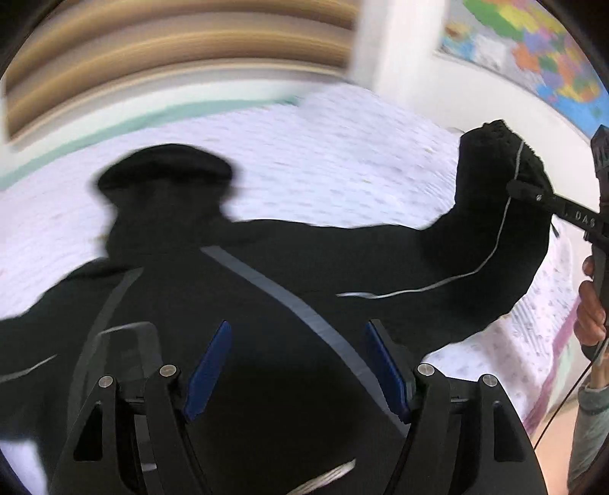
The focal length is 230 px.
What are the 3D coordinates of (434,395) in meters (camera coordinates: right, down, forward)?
(0.043, 0.045, 0.057)

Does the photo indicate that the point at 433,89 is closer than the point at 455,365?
No

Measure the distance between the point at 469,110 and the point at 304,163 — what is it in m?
0.642

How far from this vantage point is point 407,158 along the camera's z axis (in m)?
0.500

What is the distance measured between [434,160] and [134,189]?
25.09 inches

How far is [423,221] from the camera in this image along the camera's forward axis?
1.421ft

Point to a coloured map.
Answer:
(533,50)

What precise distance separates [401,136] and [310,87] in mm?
473

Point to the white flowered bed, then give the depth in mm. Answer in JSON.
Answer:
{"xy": [324, 160], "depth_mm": 530}

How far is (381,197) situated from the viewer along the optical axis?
463 millimetres

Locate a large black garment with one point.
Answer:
[289, 267]

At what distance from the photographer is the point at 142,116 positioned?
0.543 meters

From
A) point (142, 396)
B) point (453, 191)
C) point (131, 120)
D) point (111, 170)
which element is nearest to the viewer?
point (142, 396)

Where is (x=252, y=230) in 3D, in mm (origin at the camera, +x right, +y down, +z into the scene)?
(-66, -38, 320)

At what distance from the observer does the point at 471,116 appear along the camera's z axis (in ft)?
1.759

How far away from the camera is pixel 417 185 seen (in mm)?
475

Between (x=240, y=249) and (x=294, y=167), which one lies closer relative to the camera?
(x=240, y=249)

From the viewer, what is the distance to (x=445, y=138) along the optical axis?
494 mm

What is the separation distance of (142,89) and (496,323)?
3.603 ft

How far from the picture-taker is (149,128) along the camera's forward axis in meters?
0.520
